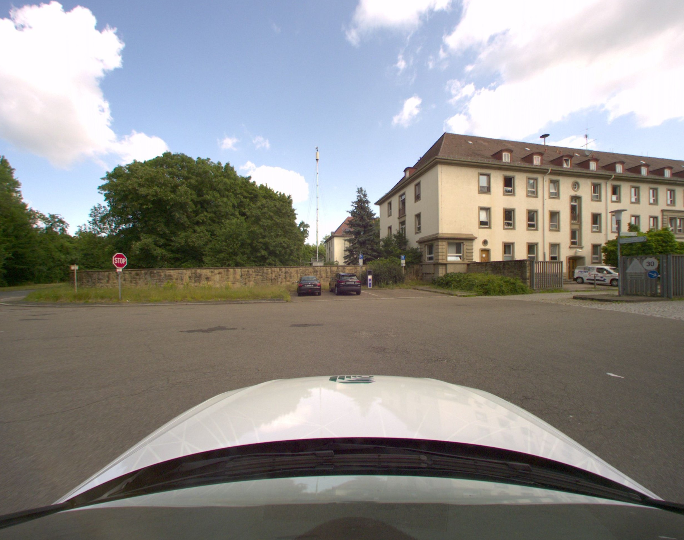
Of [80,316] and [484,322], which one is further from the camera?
[80,316]

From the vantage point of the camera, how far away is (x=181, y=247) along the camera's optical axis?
38119 mm

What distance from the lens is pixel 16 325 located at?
28.7 feet

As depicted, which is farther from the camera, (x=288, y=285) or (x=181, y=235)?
(x=181, y=235)

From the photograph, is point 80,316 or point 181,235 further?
point 181,235

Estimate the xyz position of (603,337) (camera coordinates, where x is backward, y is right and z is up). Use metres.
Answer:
(-6.07, 6.01, -1.53)

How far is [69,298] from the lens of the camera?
1725 centimetres

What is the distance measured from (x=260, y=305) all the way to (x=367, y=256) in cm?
1721

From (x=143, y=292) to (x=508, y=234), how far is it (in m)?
31.8

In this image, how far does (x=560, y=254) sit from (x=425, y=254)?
49.0ft

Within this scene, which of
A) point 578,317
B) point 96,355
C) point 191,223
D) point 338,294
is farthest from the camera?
point 191,223

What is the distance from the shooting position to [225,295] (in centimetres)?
1714

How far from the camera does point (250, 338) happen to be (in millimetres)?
6093

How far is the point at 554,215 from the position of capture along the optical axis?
97.7 ft

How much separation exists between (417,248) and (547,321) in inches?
871

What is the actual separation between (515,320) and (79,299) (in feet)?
76.5

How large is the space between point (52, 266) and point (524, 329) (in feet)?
332

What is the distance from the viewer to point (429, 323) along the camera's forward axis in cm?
770

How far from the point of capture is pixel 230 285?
71.8ft

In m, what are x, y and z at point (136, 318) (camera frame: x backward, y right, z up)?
(-9.69, -7.24, -1.68)

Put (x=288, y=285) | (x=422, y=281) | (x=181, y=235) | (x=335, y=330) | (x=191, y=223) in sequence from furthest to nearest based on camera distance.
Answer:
(x=191, y=223) > (x=181, y=235) > (x=422, y=281) > (x=288, y=285) > (x=335, y=330)

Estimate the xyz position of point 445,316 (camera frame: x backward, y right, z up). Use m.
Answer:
(-8.73, 3.39, -1.51)

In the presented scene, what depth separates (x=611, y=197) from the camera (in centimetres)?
3046
